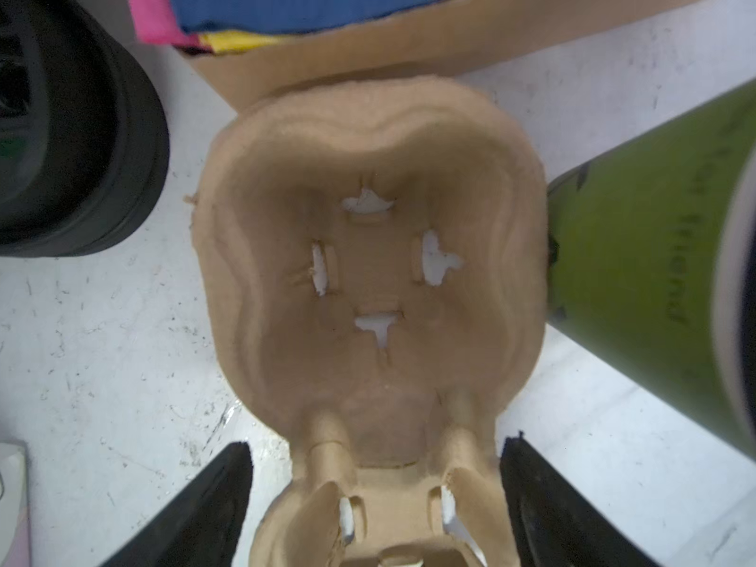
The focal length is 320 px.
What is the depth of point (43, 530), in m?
0.15
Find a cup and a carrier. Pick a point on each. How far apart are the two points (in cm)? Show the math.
Cup: pixel (638, 255), depth: about 6.5 cm
Carrier: pixel (367, 245), depth: about 13.2 cm
Offset across the image: about 5.7 cm
Depth offset = 13.2 - 6.5 = 6.7 cm
Total distance = sqrt(offset across the image^2 + depth offset^2) = sqrt(5.7^2 + 6.7^2) = 8.8 cm
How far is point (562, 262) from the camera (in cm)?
9.5
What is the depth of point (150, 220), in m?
0.14
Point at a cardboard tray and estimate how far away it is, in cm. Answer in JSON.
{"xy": [342, 53], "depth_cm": 9.2}
